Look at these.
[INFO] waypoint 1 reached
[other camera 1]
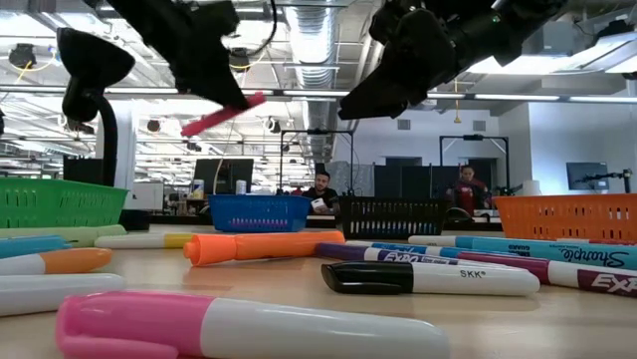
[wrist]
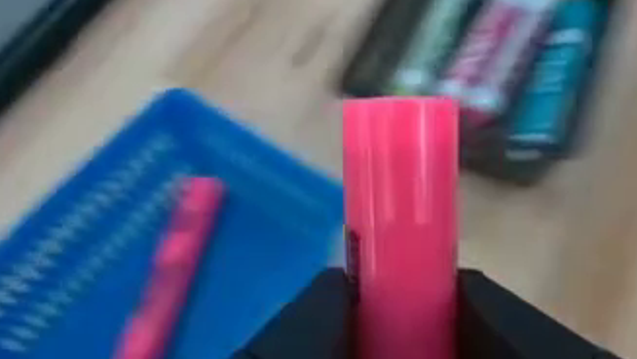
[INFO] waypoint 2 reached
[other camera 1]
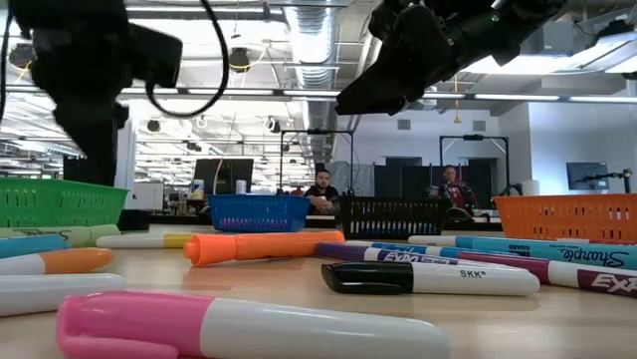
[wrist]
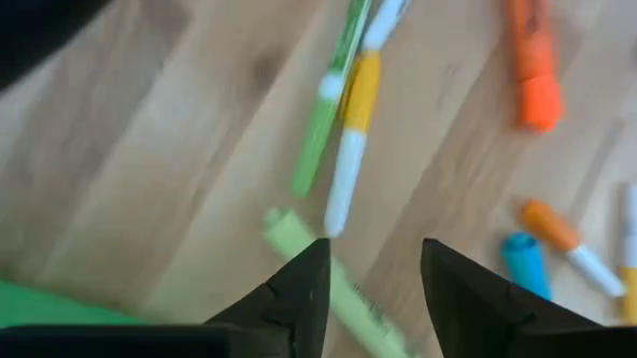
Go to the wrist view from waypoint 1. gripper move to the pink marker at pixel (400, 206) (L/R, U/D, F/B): Left: 0.2 centimeters, up: 2.2 centimeters and back: 1.2 centimeters.
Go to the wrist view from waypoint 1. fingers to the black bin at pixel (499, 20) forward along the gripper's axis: 25.9 centimeters.
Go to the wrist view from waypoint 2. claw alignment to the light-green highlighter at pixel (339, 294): Left: 1.4 centimeters and down: 4.6 centimeters.
